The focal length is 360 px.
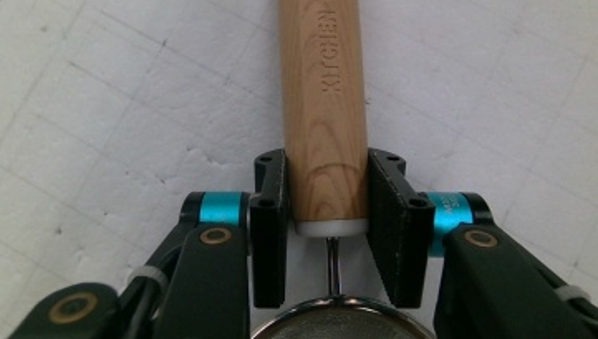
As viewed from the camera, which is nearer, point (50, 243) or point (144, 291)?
point (144, 291)

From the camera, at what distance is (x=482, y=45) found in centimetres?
11.2

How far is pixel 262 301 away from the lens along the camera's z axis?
0.076 m

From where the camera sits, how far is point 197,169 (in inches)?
4.34

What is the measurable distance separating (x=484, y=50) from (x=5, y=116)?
153 millimetres

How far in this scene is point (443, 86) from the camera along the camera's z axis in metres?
0.111

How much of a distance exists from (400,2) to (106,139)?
0.102m

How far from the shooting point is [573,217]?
110 millimetres

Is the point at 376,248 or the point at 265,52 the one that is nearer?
the point at 376,248

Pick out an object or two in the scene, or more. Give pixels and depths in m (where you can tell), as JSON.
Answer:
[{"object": "round light-wood handle", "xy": [322, 88], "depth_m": 0.085}, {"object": "metal-rimmed mesh sieve", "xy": [345, 333]}]

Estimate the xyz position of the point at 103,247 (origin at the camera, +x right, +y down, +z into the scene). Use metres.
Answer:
(-0.060, 0.024, 0.109)

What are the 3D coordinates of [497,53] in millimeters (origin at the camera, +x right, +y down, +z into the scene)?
(62, -36, 112)

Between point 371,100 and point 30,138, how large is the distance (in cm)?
10.8

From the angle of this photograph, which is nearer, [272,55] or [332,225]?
[332,225]

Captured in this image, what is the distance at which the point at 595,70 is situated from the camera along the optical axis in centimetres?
11.2

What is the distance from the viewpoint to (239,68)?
0.112 m

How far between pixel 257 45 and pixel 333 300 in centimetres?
7.8

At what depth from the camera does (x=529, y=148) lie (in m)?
0.110
